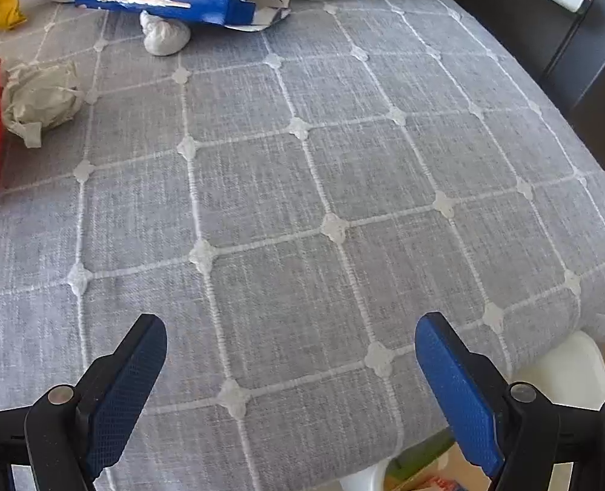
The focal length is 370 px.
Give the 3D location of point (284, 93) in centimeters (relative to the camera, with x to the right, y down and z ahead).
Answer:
(-1.2, -10.5, 24.3)

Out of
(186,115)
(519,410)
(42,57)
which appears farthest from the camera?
(42,57)

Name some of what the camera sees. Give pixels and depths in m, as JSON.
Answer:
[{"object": "white bin", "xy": [575, 375], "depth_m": 0.250}, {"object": "torn blue box", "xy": [169, 2], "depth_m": 0.223}, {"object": "white wad", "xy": [166, 36], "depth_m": 0.235}, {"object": "crumpled paper", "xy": [42, 96], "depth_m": 0.180}]

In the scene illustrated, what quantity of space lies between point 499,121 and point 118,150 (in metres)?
0.278

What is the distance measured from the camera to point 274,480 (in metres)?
0.147

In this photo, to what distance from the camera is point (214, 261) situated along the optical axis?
0.188 meters

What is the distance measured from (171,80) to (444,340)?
0.246 m

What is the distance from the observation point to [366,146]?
22.8 centimetres

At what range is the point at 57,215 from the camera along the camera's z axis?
0.616 feet

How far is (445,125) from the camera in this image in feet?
0.798

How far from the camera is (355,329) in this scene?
179 mm

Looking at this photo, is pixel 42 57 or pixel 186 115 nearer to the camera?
pixel 186 115

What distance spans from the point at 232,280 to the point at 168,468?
0.100 metres

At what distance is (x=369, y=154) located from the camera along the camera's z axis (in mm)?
225

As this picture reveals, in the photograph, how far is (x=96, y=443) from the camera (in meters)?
0.064

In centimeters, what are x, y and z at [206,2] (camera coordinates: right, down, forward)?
(-6.8, -17.3, 22.0)

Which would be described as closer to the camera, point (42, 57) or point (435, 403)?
point (435, 403)

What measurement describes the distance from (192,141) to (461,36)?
277 mm
